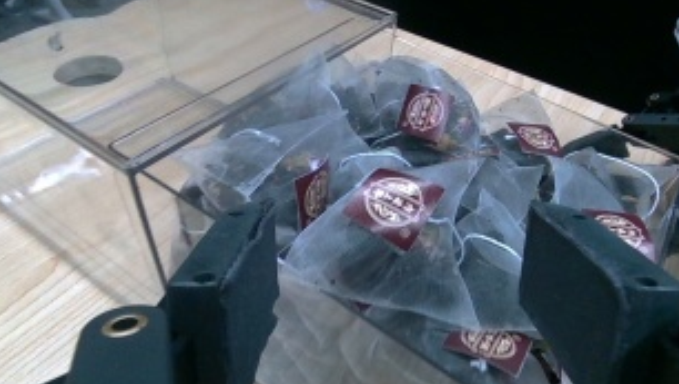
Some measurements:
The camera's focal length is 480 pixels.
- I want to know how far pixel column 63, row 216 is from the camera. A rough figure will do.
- 208 millimeters
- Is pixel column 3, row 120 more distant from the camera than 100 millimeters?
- yes
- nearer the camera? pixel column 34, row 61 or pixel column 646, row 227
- pixel column 646, row 227
